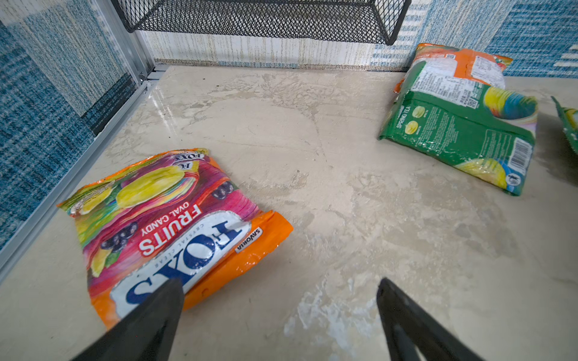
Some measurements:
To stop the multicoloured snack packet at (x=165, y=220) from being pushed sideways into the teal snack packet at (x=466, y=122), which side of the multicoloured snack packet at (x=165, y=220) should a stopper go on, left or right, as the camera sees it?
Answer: Right
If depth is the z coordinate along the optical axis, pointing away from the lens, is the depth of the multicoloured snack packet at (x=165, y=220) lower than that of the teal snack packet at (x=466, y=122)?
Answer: Yes
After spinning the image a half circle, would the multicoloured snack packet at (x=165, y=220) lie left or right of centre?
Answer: Right
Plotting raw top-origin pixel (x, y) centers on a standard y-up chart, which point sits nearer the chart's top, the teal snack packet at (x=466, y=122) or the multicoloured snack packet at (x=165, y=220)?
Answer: The multicoloured snack packet
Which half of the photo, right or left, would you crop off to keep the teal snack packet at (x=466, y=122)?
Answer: Left
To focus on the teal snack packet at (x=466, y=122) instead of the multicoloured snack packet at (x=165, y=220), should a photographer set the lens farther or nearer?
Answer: Farther
